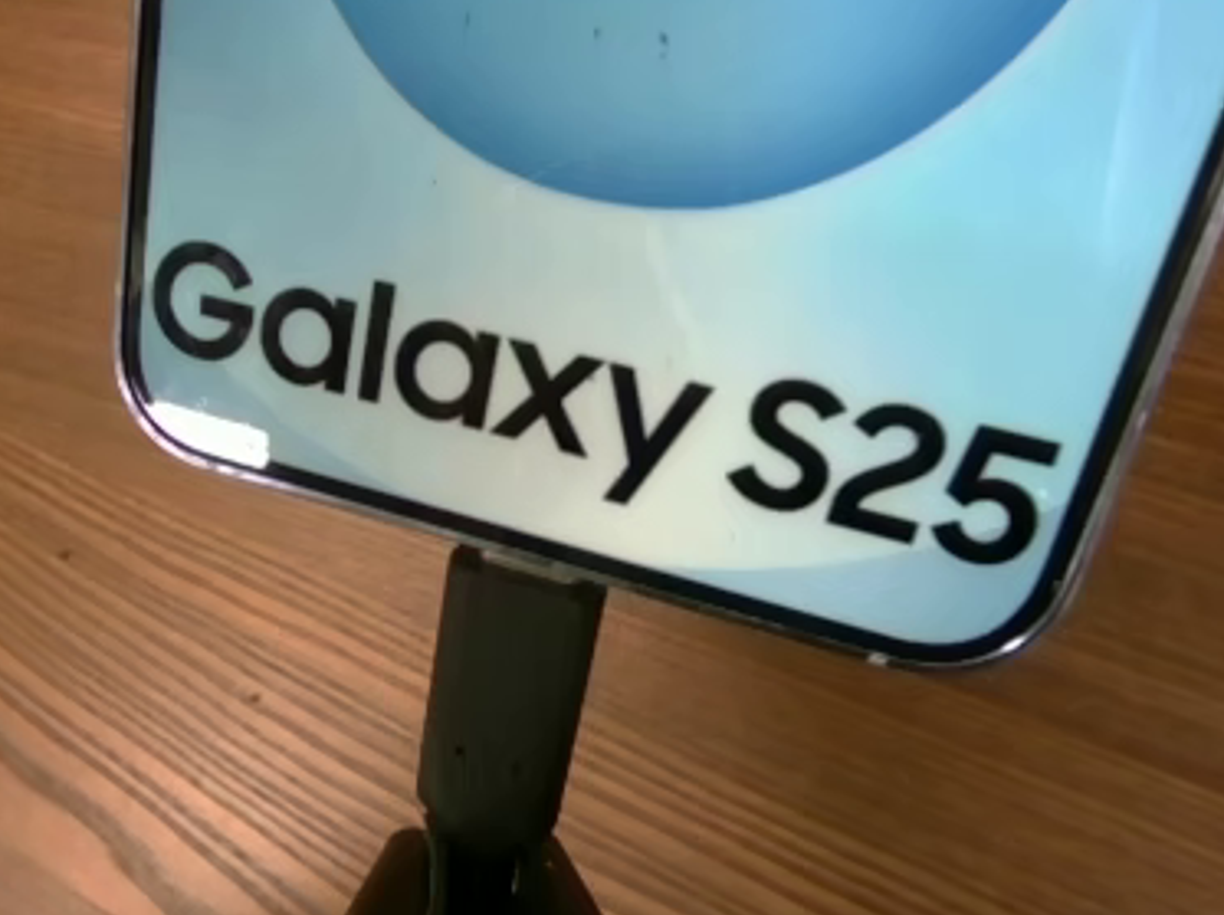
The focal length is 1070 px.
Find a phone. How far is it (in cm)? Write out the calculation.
Location: (680, 208)
Edge pixels: (126, 282), (1199, 282)
Apparent span = 1199 - 126 = 1073 px
Real span ~ 6.6 cm
Distance = focal length * real span / apparent span = 1070 * 6.6 / 1073 = 6.6 cm
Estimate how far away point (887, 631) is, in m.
0.064
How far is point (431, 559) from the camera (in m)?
0.337
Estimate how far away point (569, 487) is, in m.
0.068
